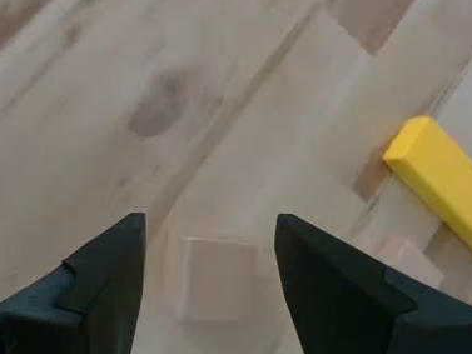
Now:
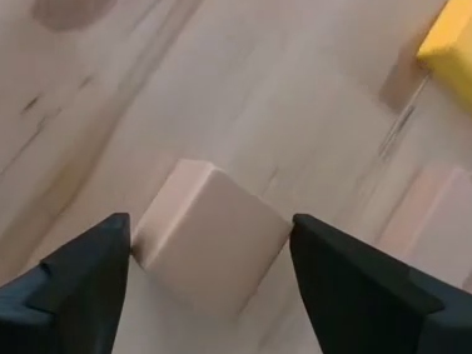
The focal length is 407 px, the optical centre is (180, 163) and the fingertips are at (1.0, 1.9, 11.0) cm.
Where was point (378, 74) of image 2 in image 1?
[352, 173]
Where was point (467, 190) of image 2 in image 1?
[415, 260]
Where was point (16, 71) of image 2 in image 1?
[114, 162]
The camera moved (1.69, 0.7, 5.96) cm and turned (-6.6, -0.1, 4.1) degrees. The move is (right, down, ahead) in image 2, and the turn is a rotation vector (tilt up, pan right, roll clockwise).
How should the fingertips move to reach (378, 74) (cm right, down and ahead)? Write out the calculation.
In image 1: (352, 173)
Lens distortion: small
Without the rotation = (352, 173) rotated by (6.6, 0.1, -4.1) degrees = (352, 114)
Shift in y = 114 - 74 = 40 px
Pixels from centre = 114 - 163 = -49 px
Depth = (focal length · move down - pixels from centre · move ahead) / shift = (407 · 0.7 - (-49) · 5.96) / 40 = (284.9 - (-292.04)) / 40 = 576.94 / 40 = 14.4 cm
Right of the camera = (x - centre x) · depth / focal length = (378 - 180) · 14.4 / 407 = 7.0 cm
Down from the camera = (y - centre y) · depth / focal length = (74 - 163) · 14.4 / 407 = -3.1 cm
From the fingertips = (right, down, depth) - fingertips = (7.0, -3.1, 14.4) - (1.0, 1.9, 11.0) = (6.0, -5.0, 3.4) cm
Between the fingers? no
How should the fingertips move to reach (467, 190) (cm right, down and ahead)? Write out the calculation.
In image 1: (415, 260)
Lens distortion: small
Without the rotation = (415, 260) rotated by (6.6, 0.1, -4.1) degrees = (416, 195)
Shift in x = 416 - 467 = -51 px
Pixels from centre = 416 - 180 = 236 px
Depth = (focal length · move right - pixels from centre · move ahead) / shift = (407 · 1.69 - 236 · 5.96) / (-51) = (687.83 - 1406.56) / (-51) = -718.73 / (-51) = 14.1 cm
Right of the camera ≈ 10.1 cm
Down from the camera ≈ 1.0 cm
From the fingertips = (right, down, depth) - fingertips = (10.1, 1.0, 14.1) - (1.0, 1.9, 11.0) = (9.1, -0.9, 3.1) cm
Between the fingers? no
